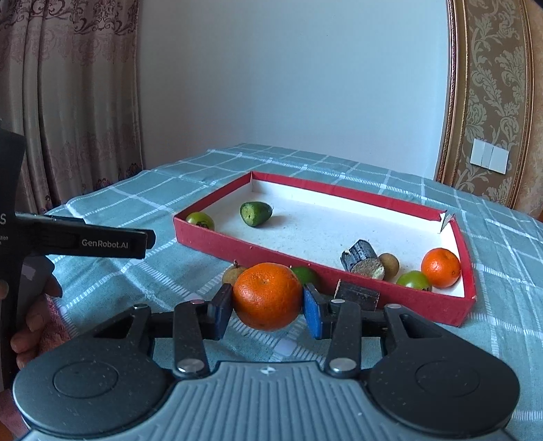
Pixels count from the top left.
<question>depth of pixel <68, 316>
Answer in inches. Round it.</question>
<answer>7 in</answer>
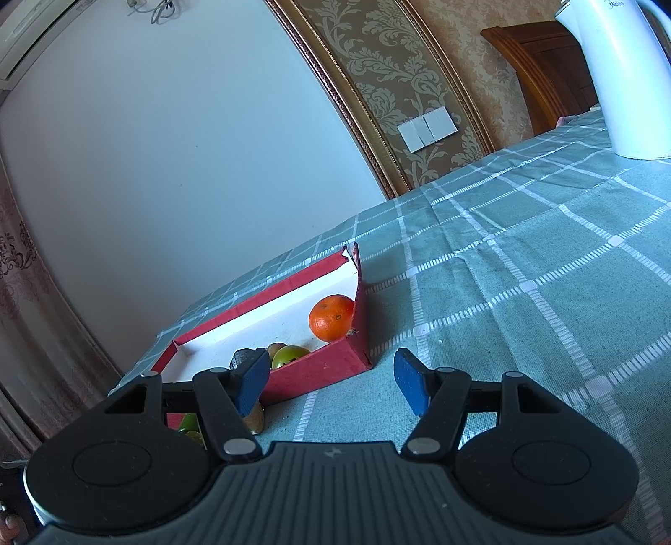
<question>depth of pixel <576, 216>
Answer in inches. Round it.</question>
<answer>9 in</answer>
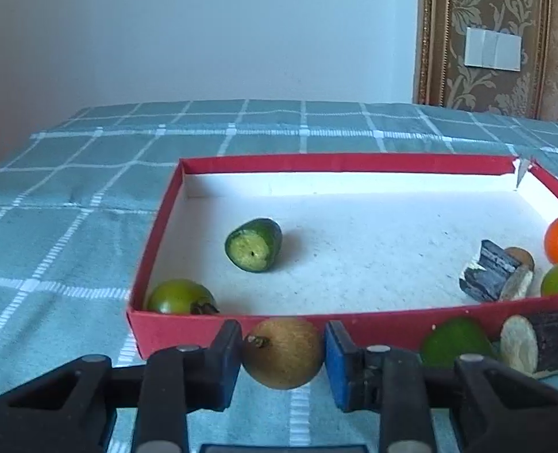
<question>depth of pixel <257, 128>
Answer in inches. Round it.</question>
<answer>21 in</answer>
